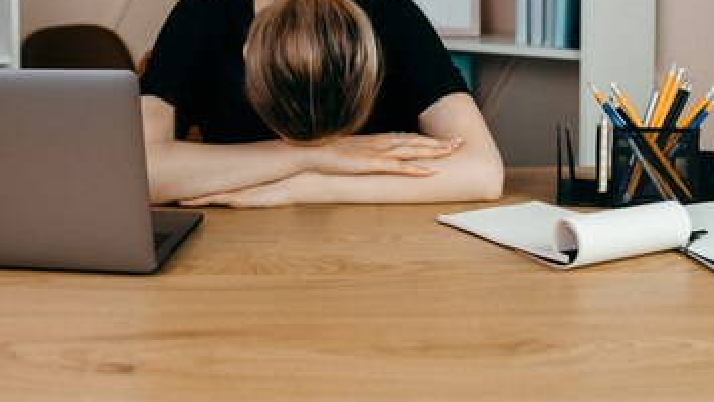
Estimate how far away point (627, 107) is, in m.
1.422
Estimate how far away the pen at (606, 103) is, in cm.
142.7
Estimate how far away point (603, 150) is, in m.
1.423
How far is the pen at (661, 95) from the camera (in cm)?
144.2
